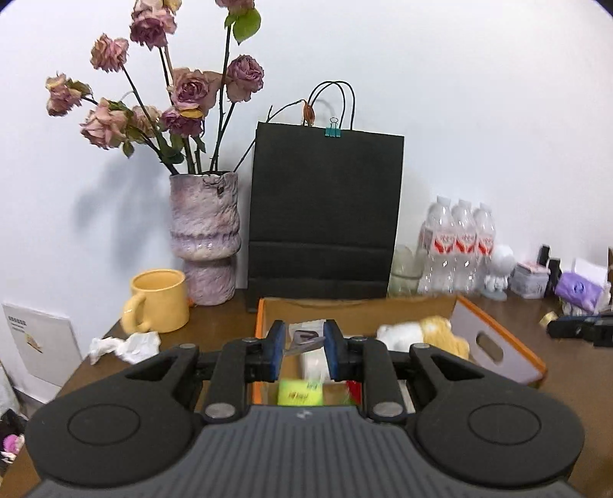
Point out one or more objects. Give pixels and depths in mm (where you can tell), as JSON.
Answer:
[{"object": "yellow mug", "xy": [159, 301], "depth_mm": 392}, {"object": "black paper bag", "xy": [324, 215], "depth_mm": 477}, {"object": "small clear plastic packet", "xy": [305, 341]}, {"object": "plush toy", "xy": [422, 333], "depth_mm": 366}, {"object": "orange cardboard box", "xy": [498, 337], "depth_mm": 329}, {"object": "green pack", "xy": [301, 393], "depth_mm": 288}]

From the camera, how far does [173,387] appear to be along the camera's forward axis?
66 mm

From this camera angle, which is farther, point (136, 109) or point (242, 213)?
point (242, 213)

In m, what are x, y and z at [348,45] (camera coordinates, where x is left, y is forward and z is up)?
(-0.090, 0.484, 0.450)

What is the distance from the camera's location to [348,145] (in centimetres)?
45.2

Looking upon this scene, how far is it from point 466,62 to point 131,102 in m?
0.789

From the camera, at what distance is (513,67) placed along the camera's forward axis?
0.500 meters

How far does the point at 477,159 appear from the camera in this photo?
0.575 meters

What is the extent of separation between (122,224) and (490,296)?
91.0 centimetres

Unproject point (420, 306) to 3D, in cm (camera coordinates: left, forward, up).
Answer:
(-18.5, 43.2, -8.1)

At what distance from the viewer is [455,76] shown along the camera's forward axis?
512 mm

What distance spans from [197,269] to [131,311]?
0.161m

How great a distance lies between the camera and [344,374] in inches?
3.85

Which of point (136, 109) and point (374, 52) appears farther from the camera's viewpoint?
point (374, 52)

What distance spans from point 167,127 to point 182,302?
0.270 meters

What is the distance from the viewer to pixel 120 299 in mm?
614

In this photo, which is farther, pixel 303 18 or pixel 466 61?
pixel 466 61

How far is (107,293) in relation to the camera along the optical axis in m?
0.607
